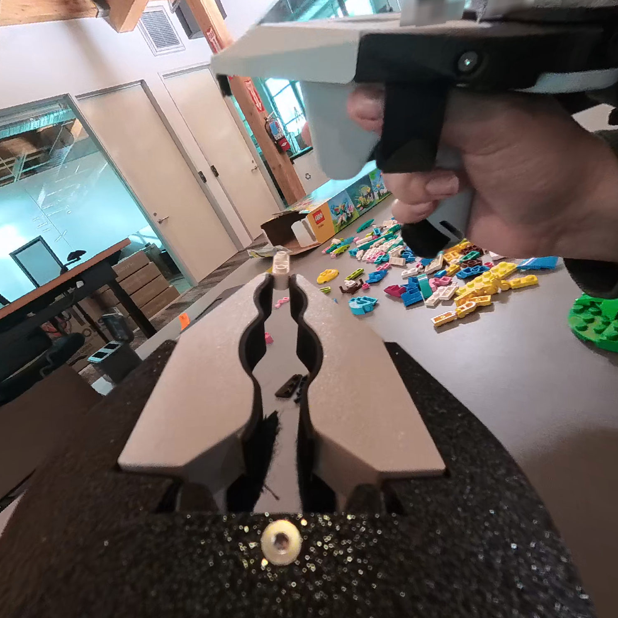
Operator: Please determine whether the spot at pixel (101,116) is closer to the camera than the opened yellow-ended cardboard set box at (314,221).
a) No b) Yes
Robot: a)
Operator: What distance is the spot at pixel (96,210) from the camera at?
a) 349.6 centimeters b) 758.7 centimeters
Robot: a)
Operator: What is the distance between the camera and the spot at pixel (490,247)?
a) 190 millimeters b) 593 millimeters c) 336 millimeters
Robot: a)
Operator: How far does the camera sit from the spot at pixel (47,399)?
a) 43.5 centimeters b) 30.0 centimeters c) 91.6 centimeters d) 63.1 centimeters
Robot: a)
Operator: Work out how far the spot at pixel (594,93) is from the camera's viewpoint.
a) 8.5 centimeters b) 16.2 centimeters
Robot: b)
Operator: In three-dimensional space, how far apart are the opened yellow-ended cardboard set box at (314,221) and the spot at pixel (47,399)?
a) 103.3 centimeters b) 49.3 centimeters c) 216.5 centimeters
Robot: b)
